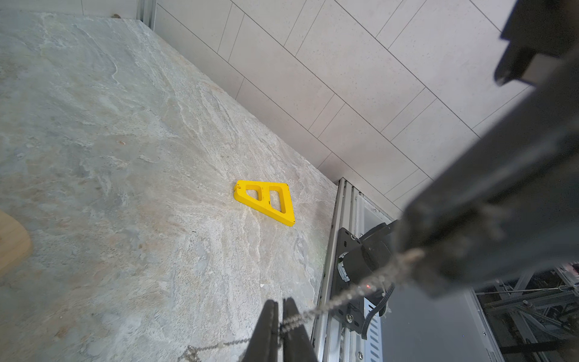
The estimated depth of the worktop near x=125, y=157 from the camera is 0.300 m.
The estimated depth of the spot at x=177, y=314 from the camera is 0.229 m.
The estimated depth of the spot at x=469, y=324 from the camera is 0.514 m.
The estimated depth of the spot at x=61, y=78 from the camera is 0.317 m.
The estimated depth of the spot at x=362, y=101 from the camera is 0.506 m.
The estimated depth of the spot at x=333, y=169 from the camera is 0.620 m.
In camera coordinates, the spot at x=333, y=272 has a depth of 0.382 m.
